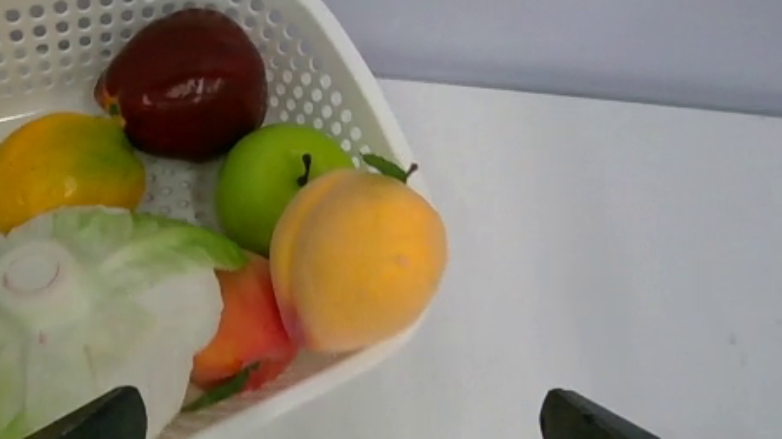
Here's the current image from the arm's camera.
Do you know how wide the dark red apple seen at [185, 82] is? 8.5 cm.
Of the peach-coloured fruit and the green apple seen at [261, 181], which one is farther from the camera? The green apple.
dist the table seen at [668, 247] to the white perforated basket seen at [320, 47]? 31.8 cm.
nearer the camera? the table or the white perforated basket The white perforated basket.
